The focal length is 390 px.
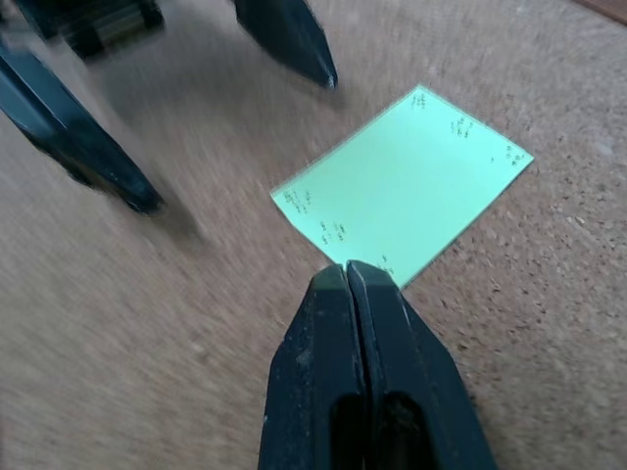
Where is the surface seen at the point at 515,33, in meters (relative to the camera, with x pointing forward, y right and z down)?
(0.161, 0.087, -0.086)

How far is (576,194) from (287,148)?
0.311 feet

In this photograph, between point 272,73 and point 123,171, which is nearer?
point 123,171

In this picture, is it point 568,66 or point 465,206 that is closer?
point 465,206

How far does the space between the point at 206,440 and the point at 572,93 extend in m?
0.165

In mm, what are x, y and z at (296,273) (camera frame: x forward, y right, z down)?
(113, -4, 11)

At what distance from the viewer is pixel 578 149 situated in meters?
0.126

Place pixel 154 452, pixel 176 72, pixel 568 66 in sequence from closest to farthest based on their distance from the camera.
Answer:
pixel 154 452
pixel 568 66
pixel 176 72

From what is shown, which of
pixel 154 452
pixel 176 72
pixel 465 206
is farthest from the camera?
pixel 176 72

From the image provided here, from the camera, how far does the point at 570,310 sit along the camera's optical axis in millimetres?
99

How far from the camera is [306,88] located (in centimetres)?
15.7

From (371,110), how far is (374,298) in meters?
0.093

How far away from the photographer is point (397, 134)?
13.8cm

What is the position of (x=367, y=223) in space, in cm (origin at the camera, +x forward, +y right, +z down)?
(11.9, 1.8, -0.4)

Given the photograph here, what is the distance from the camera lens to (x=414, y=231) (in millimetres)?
116

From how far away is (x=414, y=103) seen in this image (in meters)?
0.146

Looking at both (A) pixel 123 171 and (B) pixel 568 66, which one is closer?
(A) pixel 123 171

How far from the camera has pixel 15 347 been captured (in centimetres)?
11.0

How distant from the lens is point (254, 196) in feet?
0.426

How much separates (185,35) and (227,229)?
0.397 feet

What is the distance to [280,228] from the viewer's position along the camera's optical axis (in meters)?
0.122

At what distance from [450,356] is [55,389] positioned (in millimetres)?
102

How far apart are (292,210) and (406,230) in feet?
0.120
